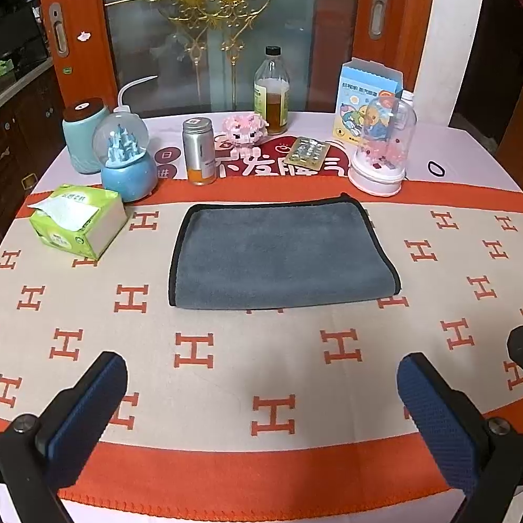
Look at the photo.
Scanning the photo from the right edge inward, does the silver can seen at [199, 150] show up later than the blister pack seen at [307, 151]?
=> yes
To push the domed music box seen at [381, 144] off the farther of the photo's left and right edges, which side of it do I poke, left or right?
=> right
